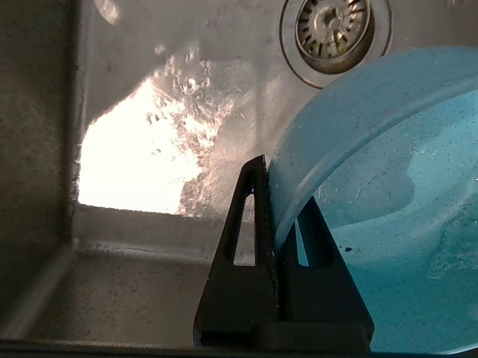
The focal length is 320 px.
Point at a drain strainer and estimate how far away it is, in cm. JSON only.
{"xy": [332, 27], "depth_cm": 31.3}
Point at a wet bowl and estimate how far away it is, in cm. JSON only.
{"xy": [438, 198], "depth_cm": 17.5}
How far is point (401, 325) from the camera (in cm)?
16.6
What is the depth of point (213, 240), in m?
0.35
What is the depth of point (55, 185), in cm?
29.8
